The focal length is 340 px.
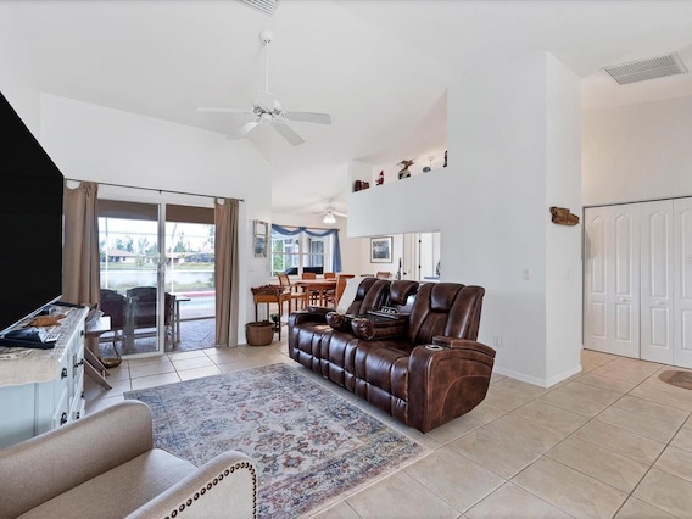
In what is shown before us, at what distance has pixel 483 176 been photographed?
3937mm

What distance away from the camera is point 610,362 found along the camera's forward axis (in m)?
4.22

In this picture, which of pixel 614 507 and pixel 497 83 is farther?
pixel 497 83

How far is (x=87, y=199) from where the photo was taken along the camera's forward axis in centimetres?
386

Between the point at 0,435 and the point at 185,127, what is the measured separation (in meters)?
4.26

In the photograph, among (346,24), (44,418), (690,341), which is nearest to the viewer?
(44,418)

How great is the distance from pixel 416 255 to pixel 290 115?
5.55 meters

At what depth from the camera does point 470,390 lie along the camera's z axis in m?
2.59

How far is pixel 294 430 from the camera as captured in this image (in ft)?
8.09

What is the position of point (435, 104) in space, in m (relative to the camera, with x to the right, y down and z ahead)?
(1.23, -2.13, 4.63)

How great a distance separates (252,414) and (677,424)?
3.31 meters

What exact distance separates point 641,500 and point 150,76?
517cm

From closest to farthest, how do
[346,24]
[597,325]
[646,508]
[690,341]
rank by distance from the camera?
1. [646,508]
2. [346,24]
3. [690,341]
4. [597,325]

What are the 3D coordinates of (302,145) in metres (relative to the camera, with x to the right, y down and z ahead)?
(-0.68, -1.79, 5.27)

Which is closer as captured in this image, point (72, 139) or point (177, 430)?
point (177, 430)

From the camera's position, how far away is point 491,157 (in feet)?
12.7

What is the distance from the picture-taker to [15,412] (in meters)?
1.23

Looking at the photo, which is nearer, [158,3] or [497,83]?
[158,3]

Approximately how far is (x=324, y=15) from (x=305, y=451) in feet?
12.0

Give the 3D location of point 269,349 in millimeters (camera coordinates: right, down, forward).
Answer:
(-1095, 1283, 4793)

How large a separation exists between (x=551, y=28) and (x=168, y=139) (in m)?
4.48

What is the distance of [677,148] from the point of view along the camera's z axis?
4127 mm

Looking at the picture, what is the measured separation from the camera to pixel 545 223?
11.2ft
